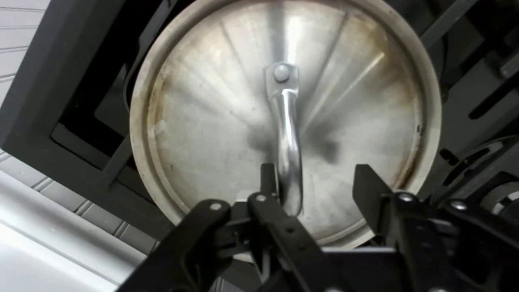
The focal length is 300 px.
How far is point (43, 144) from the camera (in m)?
0.199
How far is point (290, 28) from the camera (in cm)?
16.2
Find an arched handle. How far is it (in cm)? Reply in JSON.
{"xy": [289, 146], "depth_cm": 14.3}
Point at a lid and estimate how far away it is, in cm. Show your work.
Pixel: (210, 121)
Endpoints: (130, 124), (440, 124)
Span in pixels = 440 - 130 = 310 px
Real span ≈ 18.9 cm
Distance = focal length * real span / span in pixels = 300 * 18.9 / 310 = 18.3 cm
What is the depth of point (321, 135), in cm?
18.0
